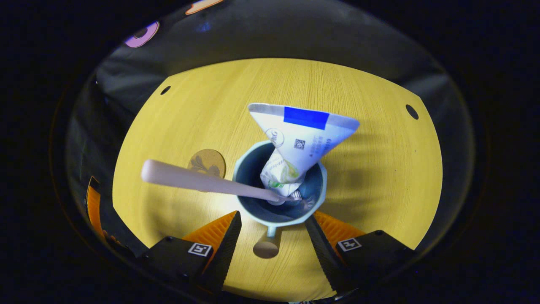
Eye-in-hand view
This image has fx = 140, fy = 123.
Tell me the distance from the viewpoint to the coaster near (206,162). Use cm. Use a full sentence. The coaster near (206,162) is at a depth of 21.9 centimetres.
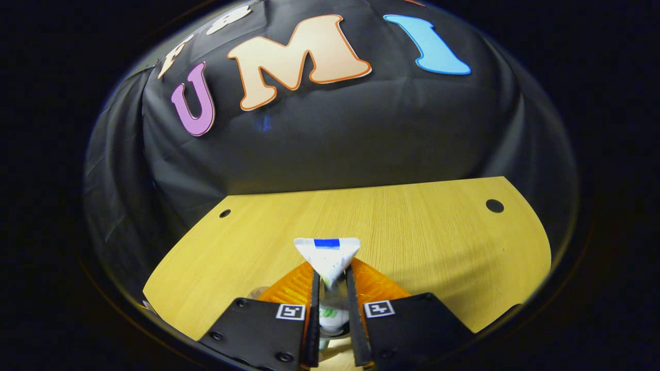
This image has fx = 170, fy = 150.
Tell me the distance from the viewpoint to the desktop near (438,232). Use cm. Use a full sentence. The desktop near (438,232) is at a depth of 24.4 centimetres.
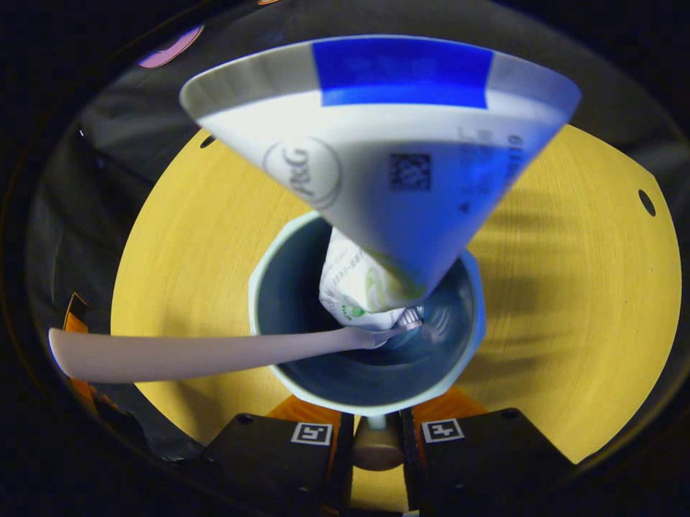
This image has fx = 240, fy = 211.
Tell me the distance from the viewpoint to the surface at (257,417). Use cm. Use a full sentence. The surface at (257,417) is at a depth of 7.0 centimetres.
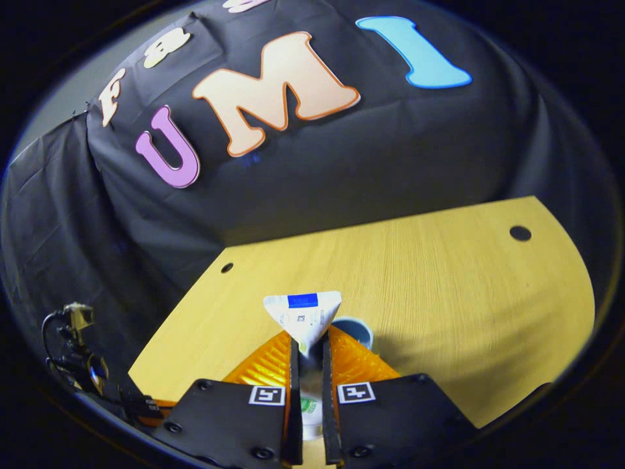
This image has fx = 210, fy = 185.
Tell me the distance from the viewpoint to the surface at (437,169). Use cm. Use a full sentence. The surface at (437,169) is at a depth of 41.4 centimetres.
